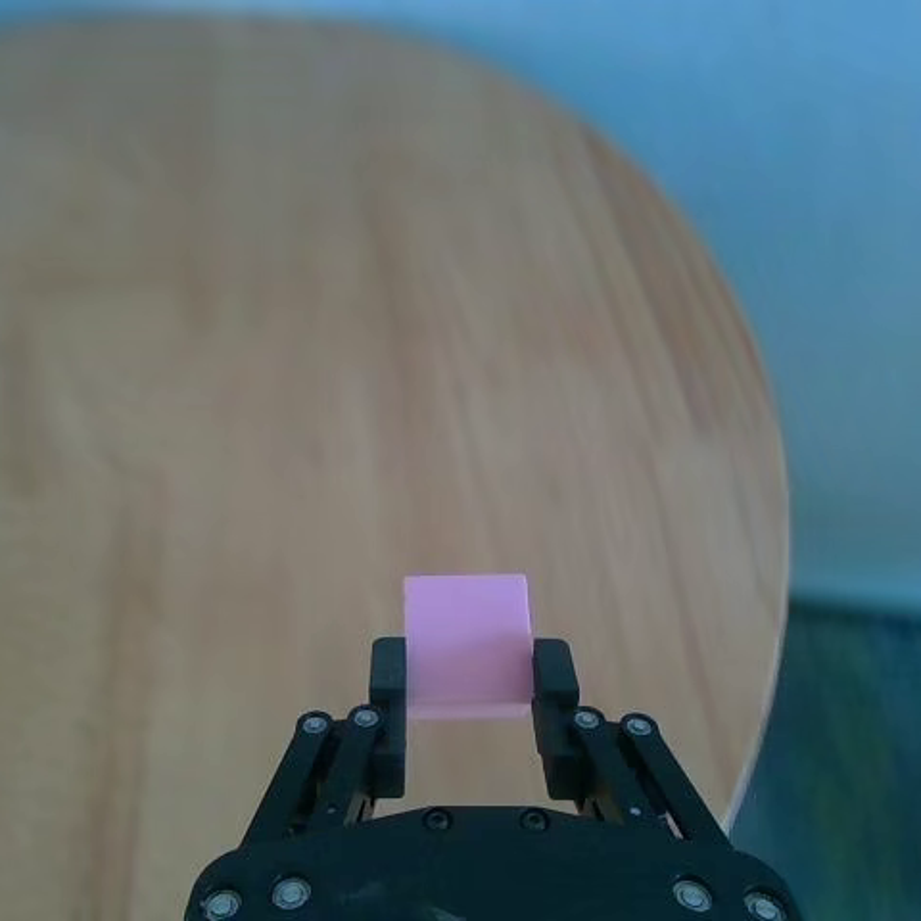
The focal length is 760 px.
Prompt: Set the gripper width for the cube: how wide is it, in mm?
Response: 28 mm

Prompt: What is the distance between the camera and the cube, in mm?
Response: 171 mm

